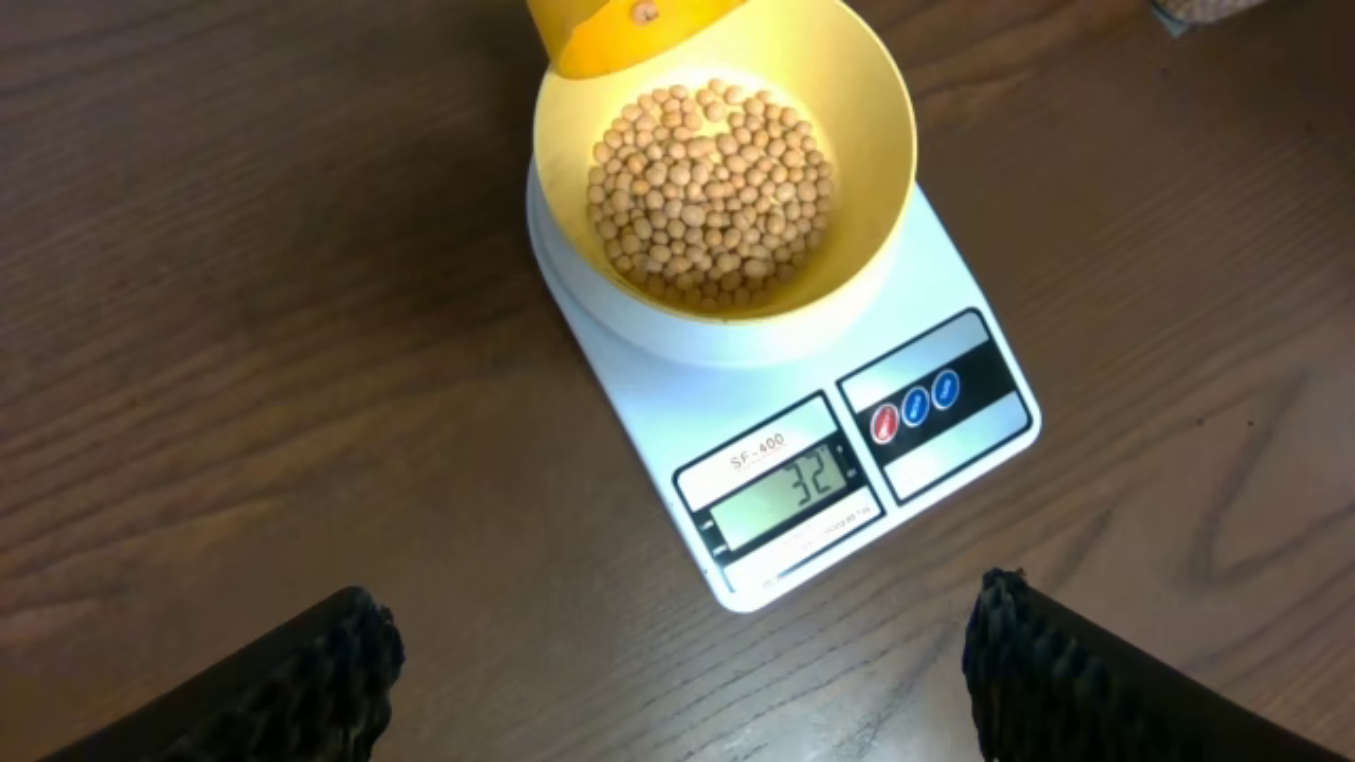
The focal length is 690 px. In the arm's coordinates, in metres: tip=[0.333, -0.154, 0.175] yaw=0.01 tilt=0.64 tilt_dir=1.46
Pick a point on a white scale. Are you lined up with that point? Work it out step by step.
White scale: pixel (801, 451)
Where the gripper would land if lowered vertically: (639, 549)
Offset right in the picture ≈ 0.060 m
Offset up in the picture ≈ 0.037 m
Picture right, in the arm's axes = (cos(yaw), sin(yaw)) = (cos(0.01), sin(0.01)) = (1.000, 0.010)
Picture up, in the arm's axes = (-sin(yaw), cos(yaw)) = (-0.010, 1.000)
Move = offset right × picture right + offset up × picture up = 0.060 × (1.000, 0.010) + 0.037 × (-0.010, 1.000) = (0.060, 0.038) m
New position = tip + move = (0.333, -0.154) + (0.060, 0.038) = (0.393, -0.116) m
Distance to move = √(0.060² + 0.038²) = 0.071 m
Lined up (within 0.02 m)? 0.071 ≥ 0.02, so no
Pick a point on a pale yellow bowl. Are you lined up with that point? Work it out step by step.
Pale yellow bowl: pixel (797, 49)
Where the gripper would land if lowered vertically: (639, 549)
Offset right in the picture ≈ 0.050 m
Offset up in the picture ≈ 0.173 m
Picture right, in the arm's axes = (cos(yaw), sin(yaw)) = (cos(0.01), sin(0.01)) = (1.000, 0.010)
Picture up, in the arm's axes = (-sin(yaw), cos(yaw)) = (-0.010, 1.000)
Move = offset right × picture right + offset up × picture up = 0.050 × (1.000, 0.010) + 0.173 × (-0.010, 1.000) = (0.048, 0.173) m
New position = tip + move = (0.333, -0.154) + (0.048, 0.173) = (0.381, 0.019) m
Distance to move = √(0.048² + 0.173²) = 0.180 m
Lined up (within 0.02 m)? 0.180 ≥ 0.02, so no
